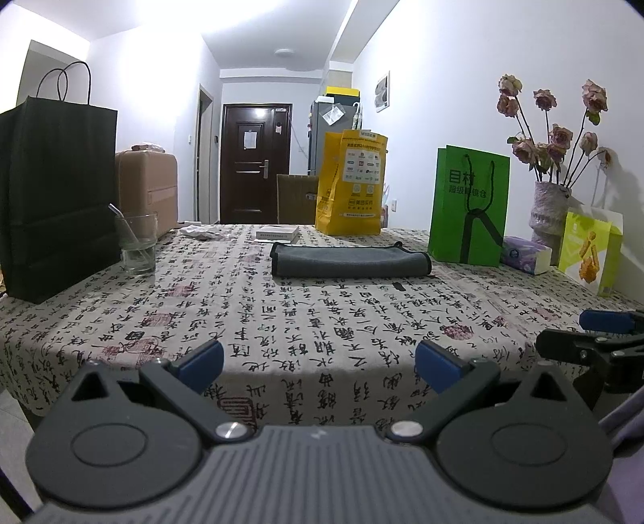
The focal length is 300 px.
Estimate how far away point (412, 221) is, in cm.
195.3
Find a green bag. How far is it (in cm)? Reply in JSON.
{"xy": [473, 181], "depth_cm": 59.8}
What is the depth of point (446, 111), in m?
1.403
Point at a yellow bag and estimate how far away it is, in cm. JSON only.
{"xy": [352, 173], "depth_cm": 79.8}
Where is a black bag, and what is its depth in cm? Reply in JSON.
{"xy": [72, 235], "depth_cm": 38.6}
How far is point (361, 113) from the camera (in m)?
3.110
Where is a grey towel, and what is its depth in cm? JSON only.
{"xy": [292, 260], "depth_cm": 49.5}
